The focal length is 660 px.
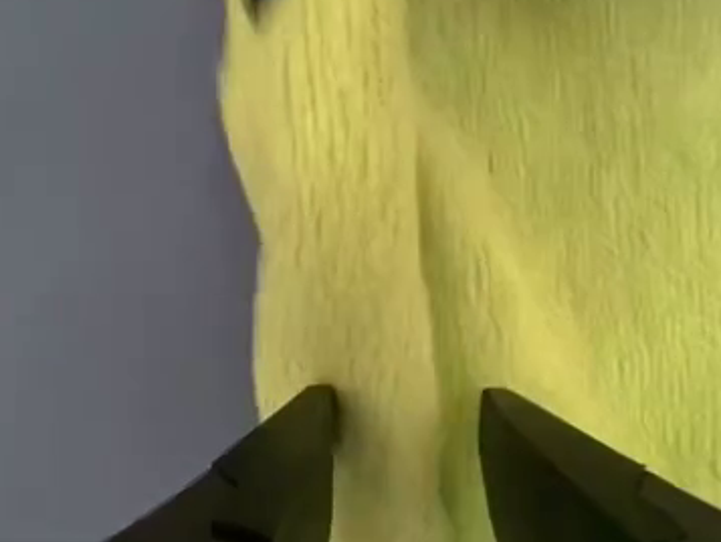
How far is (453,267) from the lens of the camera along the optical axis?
127 millimetres

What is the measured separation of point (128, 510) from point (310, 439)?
0.100 metres

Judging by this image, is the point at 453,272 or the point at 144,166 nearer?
the point at 453,272

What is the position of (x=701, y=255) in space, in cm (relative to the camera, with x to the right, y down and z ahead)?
(7.4, -0.3, 14.5)

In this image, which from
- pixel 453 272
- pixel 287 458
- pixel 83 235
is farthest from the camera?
pixel 83 235

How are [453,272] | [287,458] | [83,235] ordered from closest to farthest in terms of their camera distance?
1. [287,458]
2. [453,272]
3. [83,235]

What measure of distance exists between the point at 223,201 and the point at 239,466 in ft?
0.367

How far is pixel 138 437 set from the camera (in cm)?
16.2

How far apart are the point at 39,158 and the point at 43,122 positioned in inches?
0.41

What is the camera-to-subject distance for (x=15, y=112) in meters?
0.180

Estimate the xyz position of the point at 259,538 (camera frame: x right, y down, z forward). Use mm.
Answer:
(-9, 24, 57)

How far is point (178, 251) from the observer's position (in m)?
0.173

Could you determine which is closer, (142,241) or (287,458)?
(287,458)

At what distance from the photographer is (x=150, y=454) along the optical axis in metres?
0.161

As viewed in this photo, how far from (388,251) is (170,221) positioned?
8.3cm

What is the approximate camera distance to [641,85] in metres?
0.146

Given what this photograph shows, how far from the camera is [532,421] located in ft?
0.293

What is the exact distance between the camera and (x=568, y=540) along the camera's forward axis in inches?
2.82

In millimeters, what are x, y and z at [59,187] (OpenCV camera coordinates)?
(-83, -23, 177)

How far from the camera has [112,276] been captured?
172 mm

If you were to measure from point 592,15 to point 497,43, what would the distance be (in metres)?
0.022

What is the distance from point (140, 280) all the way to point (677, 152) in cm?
13.3

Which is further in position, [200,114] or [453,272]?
[200,114]
